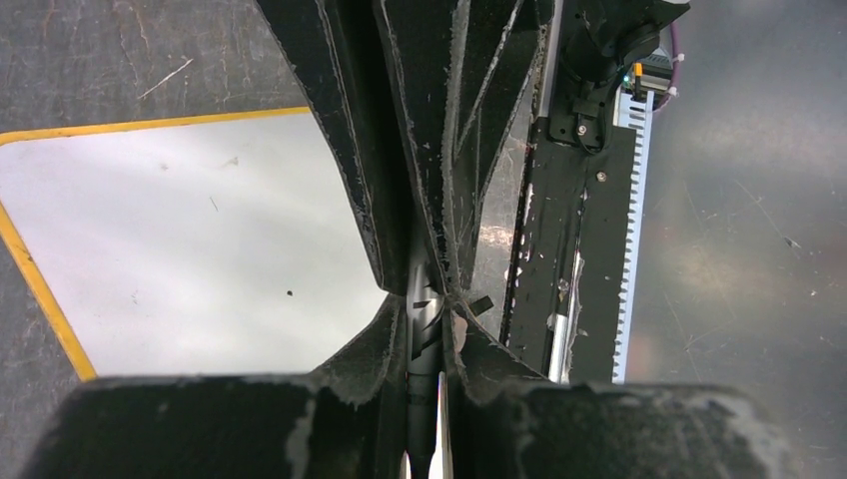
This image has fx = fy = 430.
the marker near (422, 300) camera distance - 11 cm
